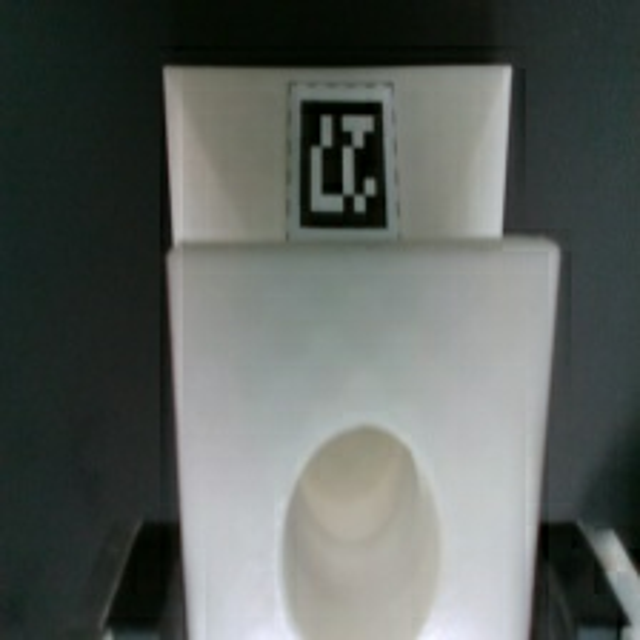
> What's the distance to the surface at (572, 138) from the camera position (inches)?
The camera is separated from the surface at (572, 138) by 5.0 inches.
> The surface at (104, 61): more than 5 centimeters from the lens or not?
yes
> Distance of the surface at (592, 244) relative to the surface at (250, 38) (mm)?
The segment joining the surface at (250, 38) and the surface at (592, 244) has a length of 103 millimeters.
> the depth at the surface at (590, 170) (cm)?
From the lens, the surface at (590, 170) is about 12.9 centimeters away.
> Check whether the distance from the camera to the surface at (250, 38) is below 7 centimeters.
no
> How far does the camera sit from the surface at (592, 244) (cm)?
The distance from the camera to the surface at (592, 244) is 13.2 centimeters.
